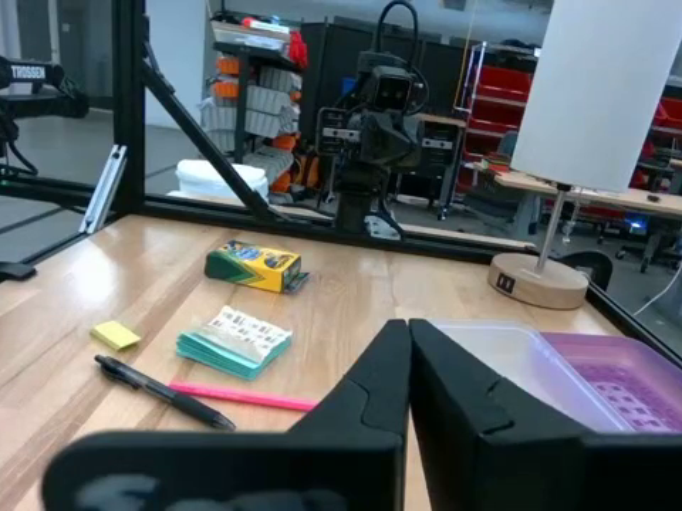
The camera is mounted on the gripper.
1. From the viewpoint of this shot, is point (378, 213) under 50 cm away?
No.
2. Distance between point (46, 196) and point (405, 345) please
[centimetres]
83 cm.
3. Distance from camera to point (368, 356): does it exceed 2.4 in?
Yes.
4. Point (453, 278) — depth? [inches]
27 in.
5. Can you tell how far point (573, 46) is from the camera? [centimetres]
55 cm.
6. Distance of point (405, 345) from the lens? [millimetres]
88 mm.
